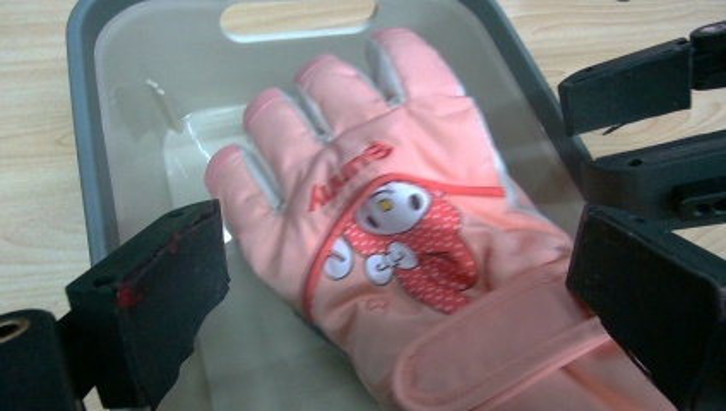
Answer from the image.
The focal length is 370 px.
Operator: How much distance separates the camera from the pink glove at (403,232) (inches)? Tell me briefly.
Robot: Roughly 4.5 in.
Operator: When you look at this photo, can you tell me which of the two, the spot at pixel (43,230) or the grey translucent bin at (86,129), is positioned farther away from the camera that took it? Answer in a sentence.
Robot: The more distant is the spot at pixel (43,230).
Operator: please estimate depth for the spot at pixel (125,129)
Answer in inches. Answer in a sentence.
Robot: I'd estimate 6.1 in.
